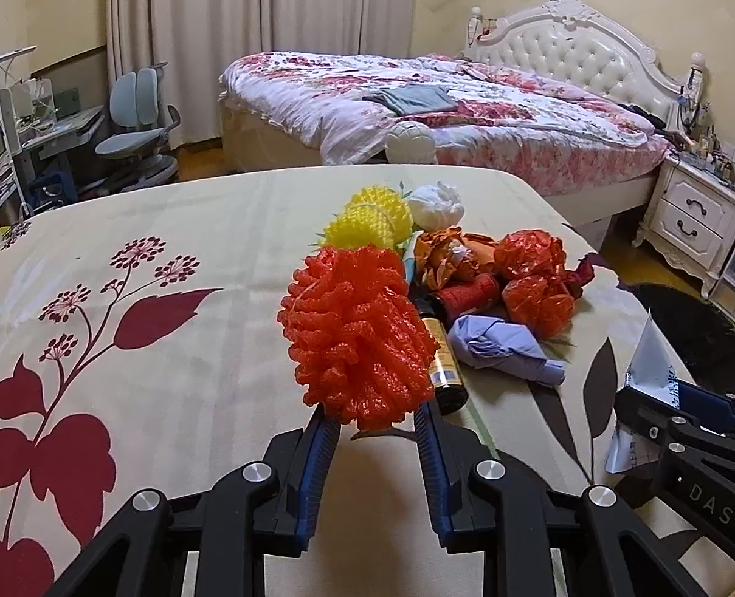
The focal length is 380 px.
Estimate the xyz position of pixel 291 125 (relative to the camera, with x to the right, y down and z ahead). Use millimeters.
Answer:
(-203, -461, 905)

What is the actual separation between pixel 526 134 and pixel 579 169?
32.1 cm

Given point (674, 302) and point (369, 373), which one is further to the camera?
point (674, 302)

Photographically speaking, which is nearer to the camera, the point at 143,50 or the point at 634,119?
the point at 634,119

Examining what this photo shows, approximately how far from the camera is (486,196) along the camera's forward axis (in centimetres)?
40.3

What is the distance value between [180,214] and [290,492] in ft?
1.191

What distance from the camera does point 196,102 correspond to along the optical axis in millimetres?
2298

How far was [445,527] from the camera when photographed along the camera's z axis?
6.3 centimetres

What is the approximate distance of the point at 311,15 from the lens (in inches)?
90.05

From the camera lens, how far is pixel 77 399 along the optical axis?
173 mm

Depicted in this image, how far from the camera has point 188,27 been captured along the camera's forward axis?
1.894m

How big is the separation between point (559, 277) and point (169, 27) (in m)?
2.903

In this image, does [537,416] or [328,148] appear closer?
[537,416]

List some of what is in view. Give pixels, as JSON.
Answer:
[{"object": "foam net", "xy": [356, 336]}]

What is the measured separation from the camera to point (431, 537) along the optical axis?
134mm

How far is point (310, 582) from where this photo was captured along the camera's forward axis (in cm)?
11.7

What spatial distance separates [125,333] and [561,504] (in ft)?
0.866

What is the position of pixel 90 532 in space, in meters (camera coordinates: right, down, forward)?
(-0.134, 0.110, 0.115)
